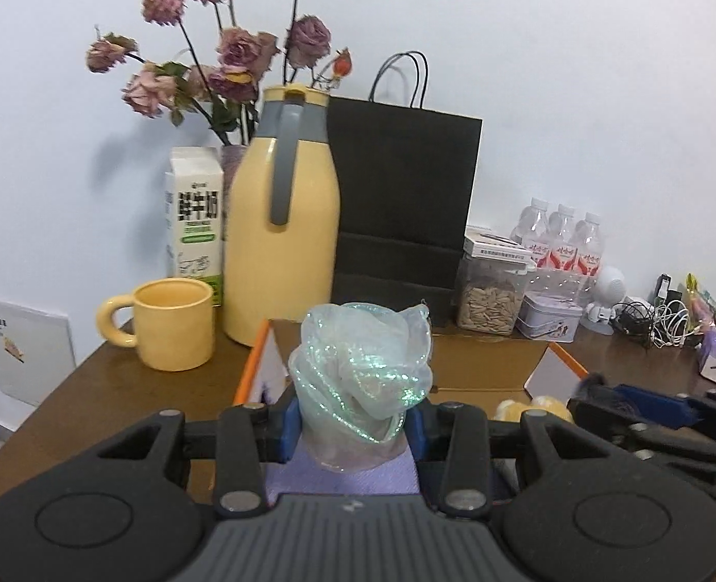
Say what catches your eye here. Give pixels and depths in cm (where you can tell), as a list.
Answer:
- yellow thermos (285, 222): 39.8 cm
- milk carton (194, 217): 49.2 cm
- crumpled iridescent plastic wrap (362, 378): 11.8 cm
- yellow mug (171, 322): 36.5 cm
- yellow plush toy (552, 406)
- purple cloth (341, 478)

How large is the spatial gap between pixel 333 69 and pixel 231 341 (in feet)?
1.16

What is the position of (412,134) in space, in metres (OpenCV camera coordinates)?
(0.080, -0.226, 0.522)

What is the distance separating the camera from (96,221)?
0.66m

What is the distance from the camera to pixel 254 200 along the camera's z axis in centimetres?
40.2

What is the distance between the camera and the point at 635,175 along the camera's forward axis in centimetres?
63.2

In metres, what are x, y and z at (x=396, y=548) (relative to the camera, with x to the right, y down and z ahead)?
(0.006, 0.038, 0.048)

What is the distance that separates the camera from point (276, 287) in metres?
0.43

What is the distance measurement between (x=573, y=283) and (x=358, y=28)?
610 mm

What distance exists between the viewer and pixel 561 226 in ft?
2.13

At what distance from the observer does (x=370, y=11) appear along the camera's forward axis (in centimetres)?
54.2

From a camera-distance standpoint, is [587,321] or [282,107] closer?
[282,107]

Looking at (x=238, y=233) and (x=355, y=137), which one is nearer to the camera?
(x=238, y=233)

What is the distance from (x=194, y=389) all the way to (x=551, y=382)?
0.39 meters

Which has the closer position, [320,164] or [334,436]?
[334,436]

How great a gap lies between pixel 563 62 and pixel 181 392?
814mm

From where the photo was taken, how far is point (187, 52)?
0.55 meters

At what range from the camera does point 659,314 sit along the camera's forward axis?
65.8cm
